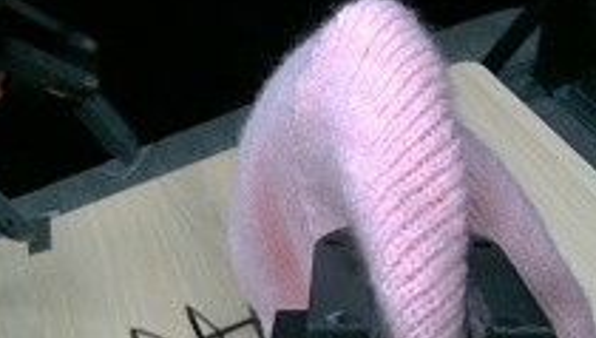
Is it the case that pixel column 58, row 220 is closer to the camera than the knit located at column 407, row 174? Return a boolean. false
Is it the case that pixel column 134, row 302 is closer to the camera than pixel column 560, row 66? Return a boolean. true
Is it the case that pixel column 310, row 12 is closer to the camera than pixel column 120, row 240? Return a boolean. false
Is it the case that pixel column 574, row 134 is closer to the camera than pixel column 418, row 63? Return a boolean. false
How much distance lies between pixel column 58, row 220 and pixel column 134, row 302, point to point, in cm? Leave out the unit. 14.0
